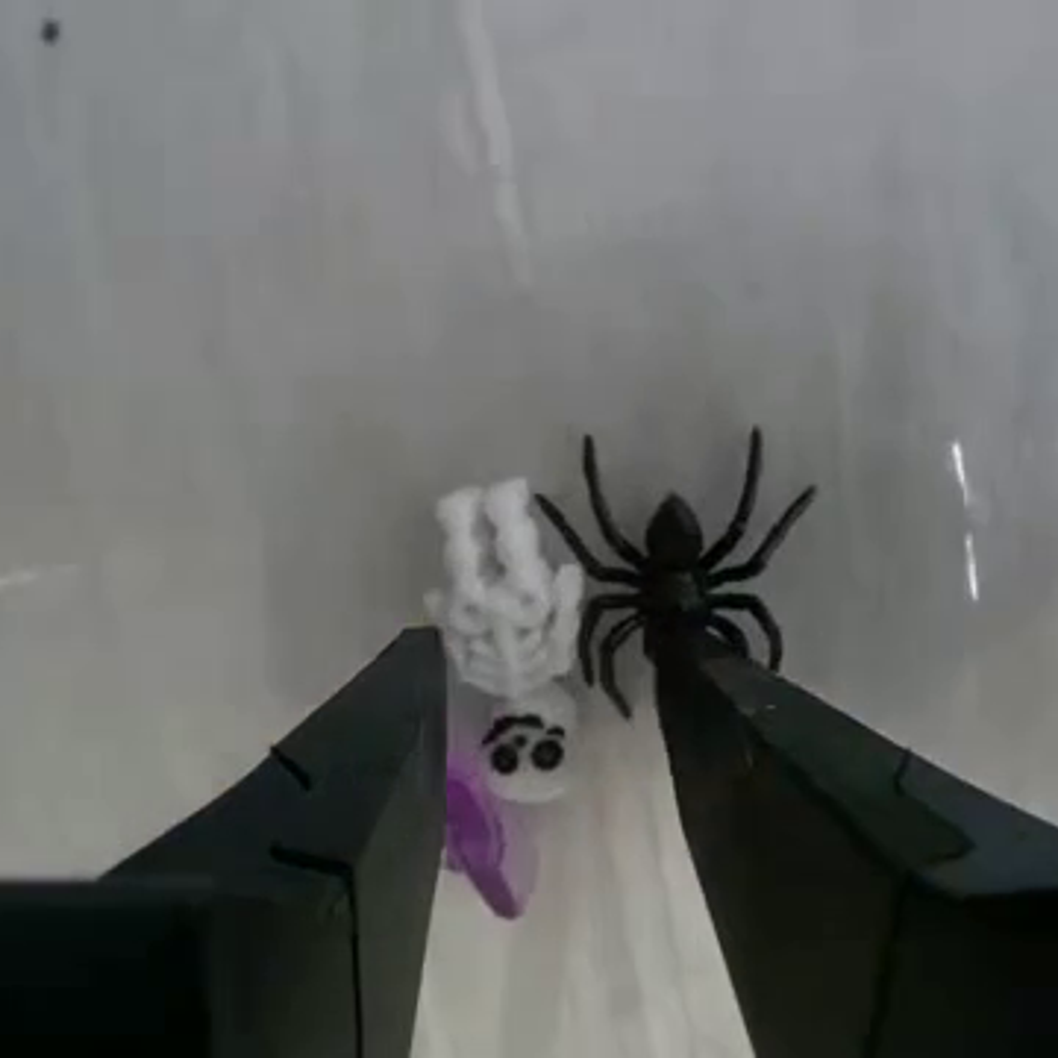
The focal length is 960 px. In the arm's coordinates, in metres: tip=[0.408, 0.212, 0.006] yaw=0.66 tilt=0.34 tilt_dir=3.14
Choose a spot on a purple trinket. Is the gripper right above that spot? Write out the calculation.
Purple trinket: pixel (486, 839)
Going straight down, the gripper lands at: (580, 686)
Offset right in the image ≈ -0.009 m
Offset up in the image ≈ -0.017 m
Image right, in the arm's axes = (cos(yaw), sin(yaw)) = (cos(0.66), sin(0.66)) = (0.790, 0.613)
Image up, in the arm's axes = (-sin(yaw), cos(yaw)) = (-0.613, 0.790)
Move = offset right × image right + offset up × image up = -0.009 × (0.790, 0.613) + (-0.017) × (-0.613, 0.790) = (0.003, -0.019) m
Goal = tip + move = (0.408, 0.212) + (0.003, -0.019) = (0.411, 0.193) m
Distance to move = √(0.003² + (-0.019)²) = 0.019 m
Lined up (within 0.02 m)? 0.019 < 0.02, so yes
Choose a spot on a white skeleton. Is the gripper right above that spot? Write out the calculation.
White skeleton: pixel (506, 598)
Going straight down, the gripper lands at: (580, 686)
Offset right in the image ≈ -0.007 m
Offset up in the image ≈ 0.013 m
Image right, in the arm's axes = (cos(yaw), sin(yaw)) = (cos(0.66), sin(0.66)) = (0.790, 0.613)
Image up, in the arm's axes = (-sin(yaw), cos(yaw)) = (-0.613, 0.790)
Move = offset right × image right + offset up × image up = -0.007 × (0.790, 0.613) + 0.013 × (-0.613, 0.790) = (-0.013, 0.006) m
Goal = tip + move = (0.408, 0.212) + (-0.013, 0.006) = (0.395, 0.218) m
Distance to move = √((-0.013)² + 0.006²) = 0.014 m
Lined up (within 0.02 m)? 0.014 < 0.02, so yes
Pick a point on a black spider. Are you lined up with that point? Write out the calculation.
Black spider: pixel (671, 565)
Going straight down, the gripper lands at: (580, 686)
Offset right in the image ≈ 0.009 m
Offset up in the image ≈ 0.015 m
Image right, in the arm's axes = (cos(yaw), sin(yaw)) = (cos(0.66), sin(0.66)) = (0.790, 0.613)
Image up, in the arm's axes = (-sin(yaw), cos(yaw)) = (-0.613, 0.790)
Move = offset right × image right + offset up × image up = 0.009 × (0.790, 0.613) + 0.015 × (-0.613, 0.790) = (-0.002, 0.017) m
Goal = tip + move = (0.408, 0.212) + (-0.002, 0.017) = (0.406, 0.229) m
Distance to move = √((-0.002)² + 0.017²) = 0.017 m
Lined up (within 0.02 m)? 0.017 < 0.02, so yes
